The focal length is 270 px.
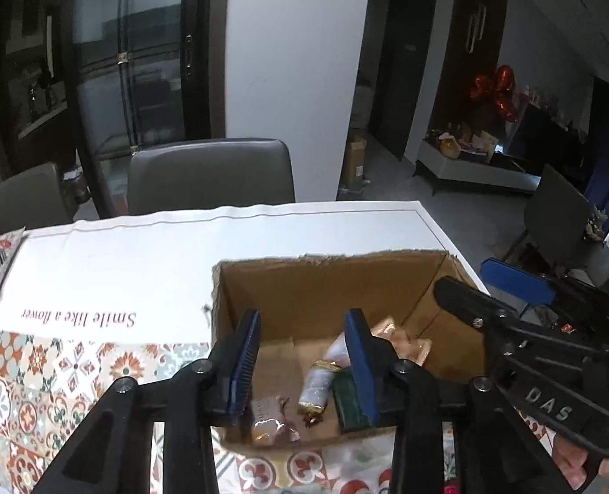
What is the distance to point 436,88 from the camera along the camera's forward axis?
6.164ft

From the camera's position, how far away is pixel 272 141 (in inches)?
21.80

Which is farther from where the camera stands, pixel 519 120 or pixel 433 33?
pixel 519 120

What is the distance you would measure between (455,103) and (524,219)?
1.37 meters

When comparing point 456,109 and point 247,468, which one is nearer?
point 247,468

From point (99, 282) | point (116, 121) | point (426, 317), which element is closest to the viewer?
point (426, 317)

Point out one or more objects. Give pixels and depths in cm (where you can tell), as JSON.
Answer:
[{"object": "clear twisted candy wrapper", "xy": [269, 426]}, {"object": "tablecloth", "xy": [86, 283], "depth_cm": 35.2}, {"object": "dark green packet", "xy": [350, 404], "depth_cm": 25.0}, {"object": "open cardboard box", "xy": [328, 287], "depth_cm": 25.8}]

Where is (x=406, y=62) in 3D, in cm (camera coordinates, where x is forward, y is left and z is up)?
(220.3, -107.0, 193.7)

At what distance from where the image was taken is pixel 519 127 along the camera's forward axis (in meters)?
2.09

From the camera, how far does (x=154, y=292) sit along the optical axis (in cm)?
36.3

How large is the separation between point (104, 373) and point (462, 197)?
2753mm

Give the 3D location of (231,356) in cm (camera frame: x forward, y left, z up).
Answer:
(8.5, 2.5, -3.8)

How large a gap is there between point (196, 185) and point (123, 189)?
1.17m

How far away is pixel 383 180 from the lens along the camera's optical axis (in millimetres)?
2275

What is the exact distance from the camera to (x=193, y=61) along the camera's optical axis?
929 mm

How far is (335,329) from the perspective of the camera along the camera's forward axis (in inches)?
12.55

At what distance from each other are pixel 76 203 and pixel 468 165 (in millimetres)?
3316

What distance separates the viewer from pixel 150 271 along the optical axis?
1.284ft
